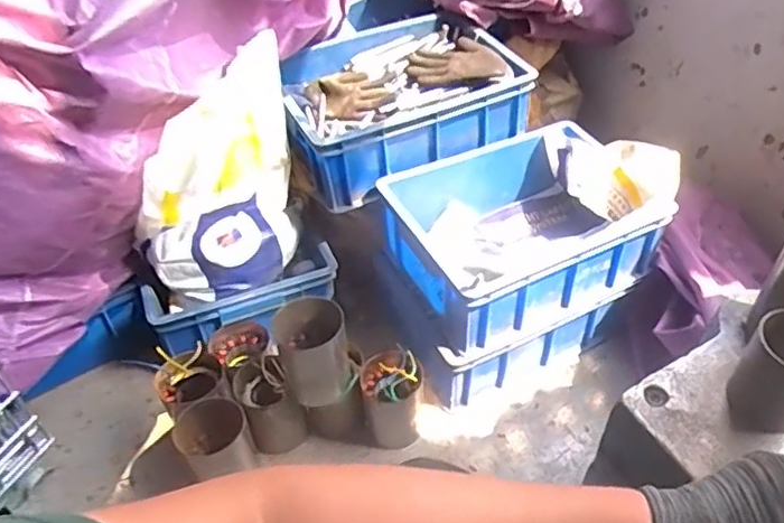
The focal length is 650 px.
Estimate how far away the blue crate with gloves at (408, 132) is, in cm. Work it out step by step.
Edges: (296, 155), (517, 56)
True size ≈ 42.8 cm
Size in the image = √((517 - 296)² + (155 - 56)²) = 242 px
Distance = focal length × true size / size in the image = 650 × 42.8 / 242 = 115.0 cm
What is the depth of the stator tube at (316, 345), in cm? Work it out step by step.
Edges: (310, 296), (310, 408)
True size ≈ 15.9 cm
Size in the image = 408 - 296 = 112 px
Distance = focal length × true size / size in the image = 650 × 15.9 / 112 = 92.3 cm
